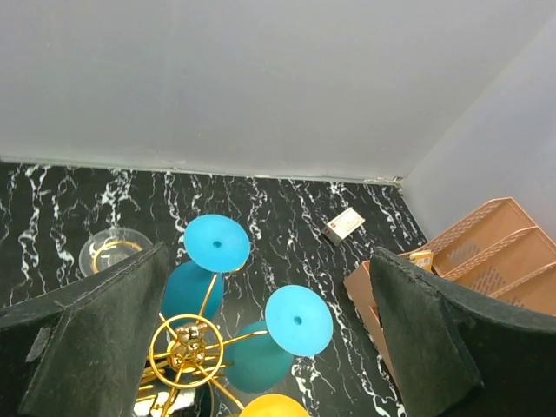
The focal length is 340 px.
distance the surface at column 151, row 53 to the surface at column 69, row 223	36.4cm
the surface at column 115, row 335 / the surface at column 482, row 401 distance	9.5cm
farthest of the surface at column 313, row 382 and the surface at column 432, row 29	the surface at column 432, row 29
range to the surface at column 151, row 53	64.1cm
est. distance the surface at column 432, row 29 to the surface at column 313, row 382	77.5cm
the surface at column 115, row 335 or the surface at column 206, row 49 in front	the surface at column 115, row 335
